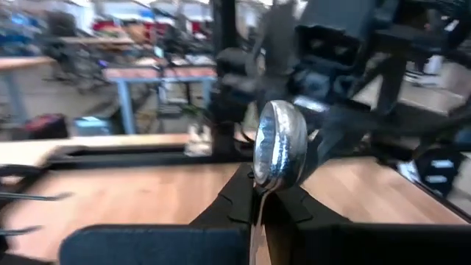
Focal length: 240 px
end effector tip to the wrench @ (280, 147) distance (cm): 4
